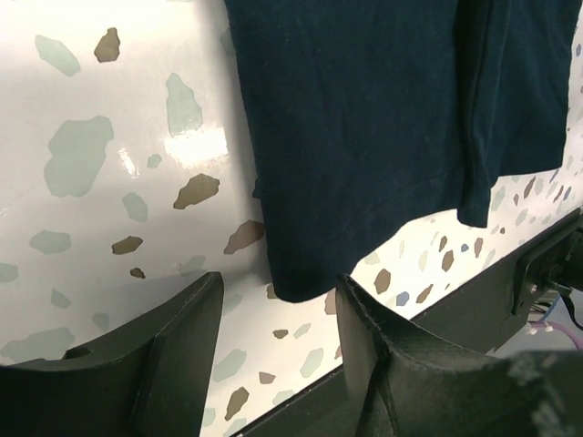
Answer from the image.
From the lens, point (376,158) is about 17.6 centimetres away.
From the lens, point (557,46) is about 21.5 centimetres away.
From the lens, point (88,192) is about 11.4 centimetres away.
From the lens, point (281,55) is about 12.8 centimetres away.
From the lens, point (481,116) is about 18.5 centimetres away.
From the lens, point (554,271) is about 37.9 centimetres away.
